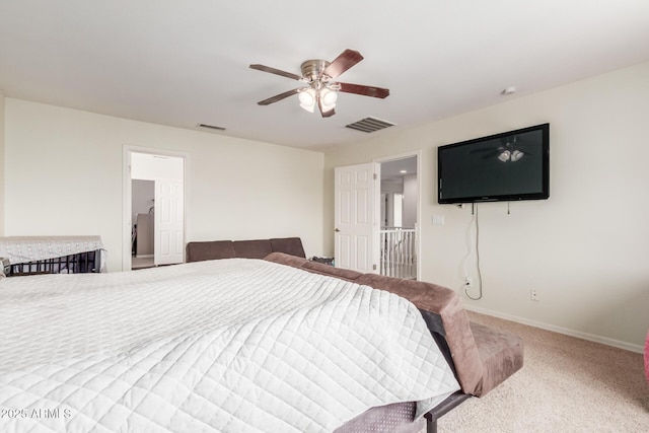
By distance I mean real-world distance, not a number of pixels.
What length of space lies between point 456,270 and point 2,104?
5.33 meters

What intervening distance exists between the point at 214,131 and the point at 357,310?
3.96m

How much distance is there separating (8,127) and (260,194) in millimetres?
2930

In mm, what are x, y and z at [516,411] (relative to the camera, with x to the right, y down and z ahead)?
(1102, 1116, 1688)

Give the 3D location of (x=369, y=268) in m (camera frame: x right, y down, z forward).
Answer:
(0.71, 0.81, 4.63)

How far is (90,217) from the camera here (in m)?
3.53

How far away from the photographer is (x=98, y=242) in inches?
113

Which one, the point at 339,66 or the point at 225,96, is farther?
the point at 225,96

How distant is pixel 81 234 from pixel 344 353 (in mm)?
3825

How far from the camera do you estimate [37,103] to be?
324cm

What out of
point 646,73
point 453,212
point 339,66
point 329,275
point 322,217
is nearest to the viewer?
point 329,275

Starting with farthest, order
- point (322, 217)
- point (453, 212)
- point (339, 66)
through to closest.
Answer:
point (322, 217)
point (453, 212)
point (339, 66)

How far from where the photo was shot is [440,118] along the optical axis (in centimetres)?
374

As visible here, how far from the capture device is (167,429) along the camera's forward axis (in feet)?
2.29

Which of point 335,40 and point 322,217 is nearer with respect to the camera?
point 335,40

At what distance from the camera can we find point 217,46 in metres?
2.16

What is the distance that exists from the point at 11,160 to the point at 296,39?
338 centimetres

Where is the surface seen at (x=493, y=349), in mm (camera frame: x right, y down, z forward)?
(834, 656, 1455)

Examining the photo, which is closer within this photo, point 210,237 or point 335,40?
point 335,40

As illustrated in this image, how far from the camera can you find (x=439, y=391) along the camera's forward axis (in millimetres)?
1127

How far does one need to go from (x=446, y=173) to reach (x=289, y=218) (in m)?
2.68

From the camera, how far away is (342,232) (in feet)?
16.7

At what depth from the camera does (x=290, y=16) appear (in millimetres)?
1847
